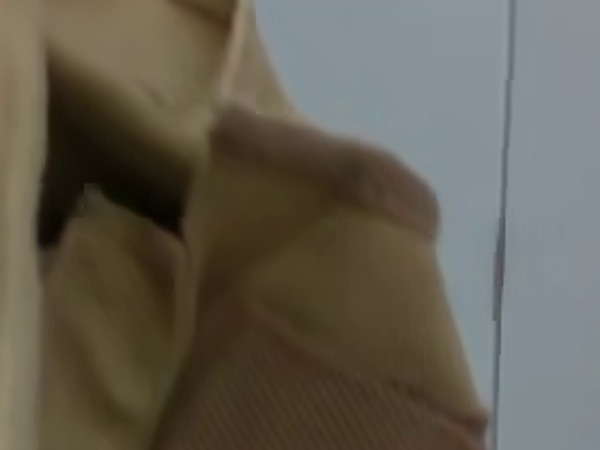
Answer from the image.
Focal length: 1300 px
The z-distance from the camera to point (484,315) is 69cm.
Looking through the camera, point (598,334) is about 64cm away.
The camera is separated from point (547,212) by 66cm.
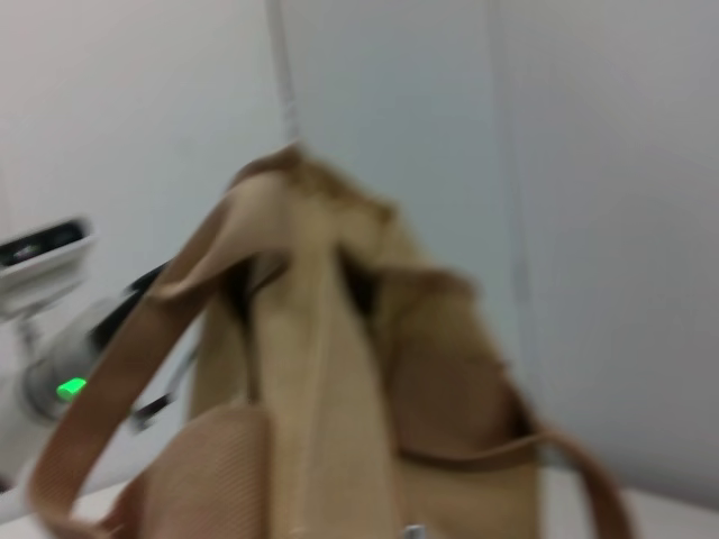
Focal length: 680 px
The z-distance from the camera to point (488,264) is 80cm.
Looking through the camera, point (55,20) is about 85cm away.
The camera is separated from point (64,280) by 49cm.
